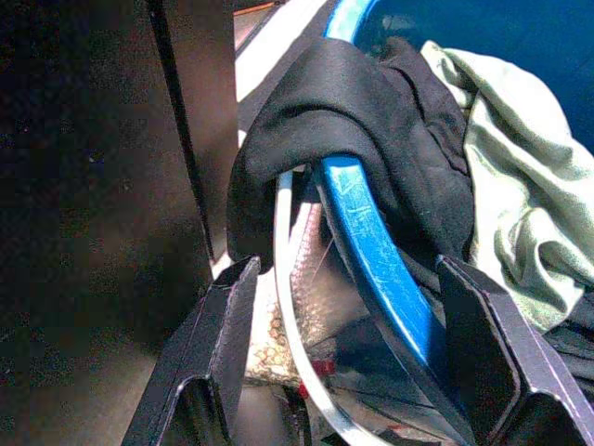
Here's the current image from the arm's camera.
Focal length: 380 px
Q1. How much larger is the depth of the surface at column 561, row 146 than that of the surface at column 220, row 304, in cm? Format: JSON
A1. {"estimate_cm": 10}

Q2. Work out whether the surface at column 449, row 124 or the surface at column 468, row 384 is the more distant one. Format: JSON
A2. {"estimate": "surface at column 449, row 124"}

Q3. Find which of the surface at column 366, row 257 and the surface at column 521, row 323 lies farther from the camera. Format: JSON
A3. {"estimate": "surface at column 366, row 257"}

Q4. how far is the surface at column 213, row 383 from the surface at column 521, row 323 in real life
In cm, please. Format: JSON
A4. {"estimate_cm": 6}

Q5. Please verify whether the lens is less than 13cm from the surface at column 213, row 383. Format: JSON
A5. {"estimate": true}

